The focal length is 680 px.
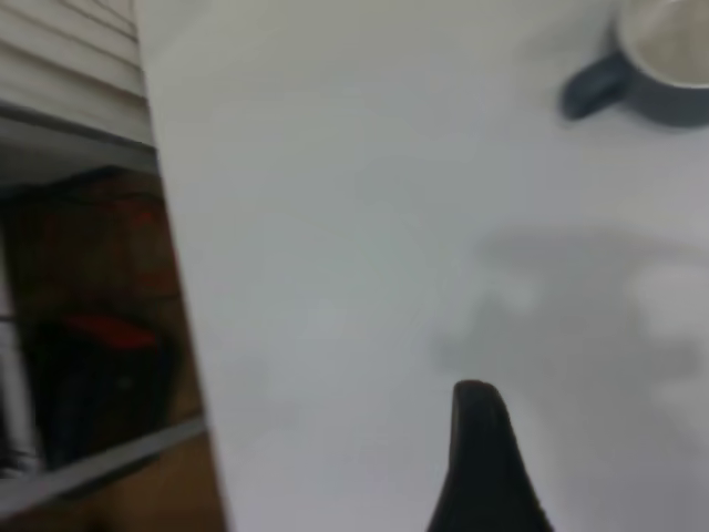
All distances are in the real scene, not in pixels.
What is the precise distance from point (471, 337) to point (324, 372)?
117 millimetres

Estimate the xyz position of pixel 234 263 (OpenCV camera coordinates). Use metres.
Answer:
(-0.102, -0.009, 0.540)

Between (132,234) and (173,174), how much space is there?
1.467 metres

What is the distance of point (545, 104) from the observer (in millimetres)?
456

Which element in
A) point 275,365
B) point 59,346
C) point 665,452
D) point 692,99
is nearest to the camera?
point 692,99

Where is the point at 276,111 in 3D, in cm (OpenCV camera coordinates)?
(-6.6, -12.6, 52.5)

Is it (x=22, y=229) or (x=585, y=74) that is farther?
(x=22, y=229)

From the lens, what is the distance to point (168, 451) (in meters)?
1.918

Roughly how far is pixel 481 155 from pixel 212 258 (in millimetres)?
228

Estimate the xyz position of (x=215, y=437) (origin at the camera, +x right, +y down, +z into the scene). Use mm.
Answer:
(-118, 132, 550)

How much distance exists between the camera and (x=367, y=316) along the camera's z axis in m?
0.502

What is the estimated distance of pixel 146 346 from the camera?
1751mm

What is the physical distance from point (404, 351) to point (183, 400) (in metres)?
1.521

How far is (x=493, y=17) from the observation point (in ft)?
1.535

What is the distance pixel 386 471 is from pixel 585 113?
0.284m

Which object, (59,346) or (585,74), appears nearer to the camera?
(585,74)

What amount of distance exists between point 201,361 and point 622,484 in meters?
0.325

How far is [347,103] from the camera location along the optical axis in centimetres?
50.5

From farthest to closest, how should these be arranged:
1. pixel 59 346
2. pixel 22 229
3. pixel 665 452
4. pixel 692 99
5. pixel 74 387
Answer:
pixel 22 229, pixel 59 346, pixel 74 387, pixel 665 452, pixel 692 99

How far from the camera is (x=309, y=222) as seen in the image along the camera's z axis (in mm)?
517

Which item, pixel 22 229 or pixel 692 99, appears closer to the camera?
pixel 692 99

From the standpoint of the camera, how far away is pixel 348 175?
505 mm

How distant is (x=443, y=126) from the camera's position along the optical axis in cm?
48.0
